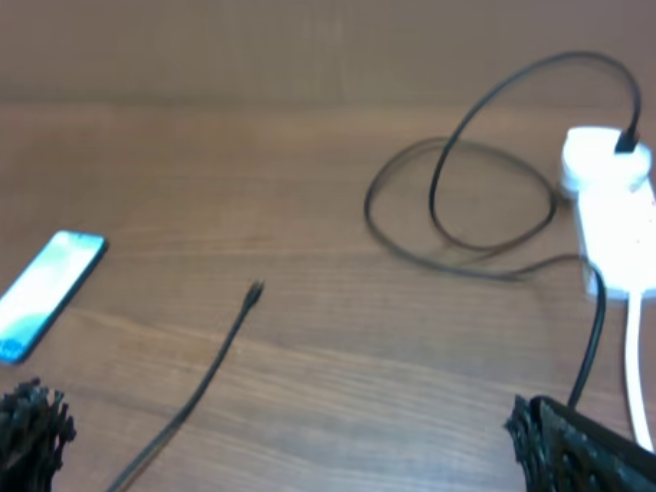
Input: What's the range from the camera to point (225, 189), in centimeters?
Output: About 55.6 centimeters from the camera.
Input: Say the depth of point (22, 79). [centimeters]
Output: 76.6 centimeters from the camera.
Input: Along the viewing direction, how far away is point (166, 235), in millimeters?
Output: Roughly 512 millimeters from the viewpoint.
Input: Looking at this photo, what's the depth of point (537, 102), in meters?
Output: Roughly 0.585 meters from the viewpoint.
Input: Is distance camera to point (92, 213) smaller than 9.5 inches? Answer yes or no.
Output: No.
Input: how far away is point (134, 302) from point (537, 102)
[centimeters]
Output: Around 52.0 centimeters.
